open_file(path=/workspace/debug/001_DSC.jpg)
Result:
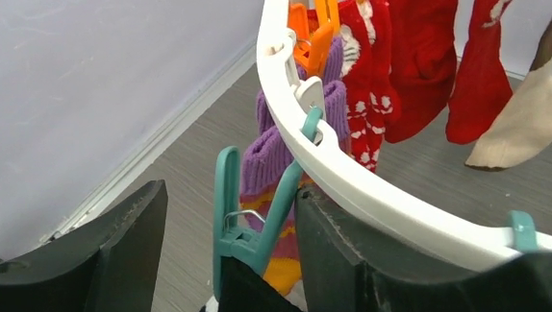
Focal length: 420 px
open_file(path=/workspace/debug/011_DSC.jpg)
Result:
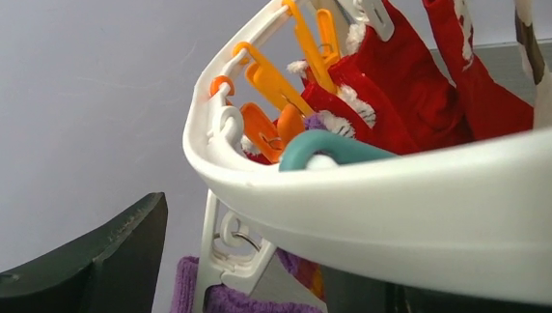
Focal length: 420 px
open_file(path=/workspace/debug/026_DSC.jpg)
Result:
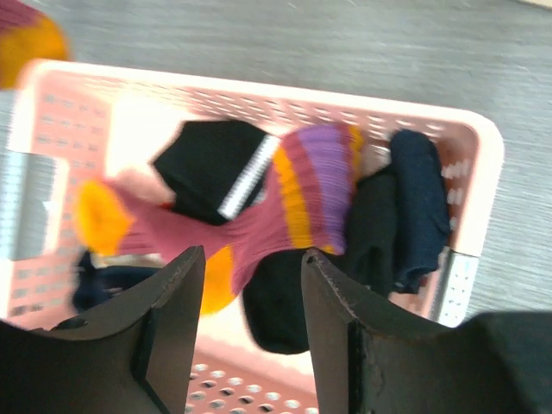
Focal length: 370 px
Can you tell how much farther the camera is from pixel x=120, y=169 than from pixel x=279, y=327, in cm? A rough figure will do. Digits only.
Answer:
7
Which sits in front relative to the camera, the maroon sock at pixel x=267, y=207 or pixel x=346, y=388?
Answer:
pixel x=346, y=388
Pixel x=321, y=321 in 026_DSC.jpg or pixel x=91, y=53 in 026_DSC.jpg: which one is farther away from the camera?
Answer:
pixel x=91, y=53 in 026_DSC.jpg
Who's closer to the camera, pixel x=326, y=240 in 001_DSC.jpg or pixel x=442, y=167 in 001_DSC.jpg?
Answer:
pixel x=326, y=240 in 001_DSC.jpg
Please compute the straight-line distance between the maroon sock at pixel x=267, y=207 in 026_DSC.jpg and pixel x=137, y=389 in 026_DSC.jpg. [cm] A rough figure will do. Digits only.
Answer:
15
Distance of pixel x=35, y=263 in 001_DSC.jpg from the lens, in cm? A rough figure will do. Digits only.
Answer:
7
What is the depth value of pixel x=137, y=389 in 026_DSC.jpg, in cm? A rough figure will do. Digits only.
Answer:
7
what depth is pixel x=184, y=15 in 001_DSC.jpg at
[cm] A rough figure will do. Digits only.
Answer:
71
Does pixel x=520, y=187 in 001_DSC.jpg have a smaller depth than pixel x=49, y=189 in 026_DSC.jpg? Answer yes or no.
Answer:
No
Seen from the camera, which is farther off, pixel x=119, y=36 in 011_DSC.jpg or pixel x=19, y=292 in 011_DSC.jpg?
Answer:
pixel x=119, y=36 in 011_DSC.jpg
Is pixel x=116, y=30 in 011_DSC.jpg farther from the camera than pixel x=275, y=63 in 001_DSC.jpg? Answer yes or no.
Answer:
Yes
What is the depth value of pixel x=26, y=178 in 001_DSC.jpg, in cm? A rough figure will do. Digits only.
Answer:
60
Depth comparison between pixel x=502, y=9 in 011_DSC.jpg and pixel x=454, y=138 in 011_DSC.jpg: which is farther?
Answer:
pixel x=502, y=9 in 011_DSC.jpg
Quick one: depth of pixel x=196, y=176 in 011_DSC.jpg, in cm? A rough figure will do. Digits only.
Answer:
71
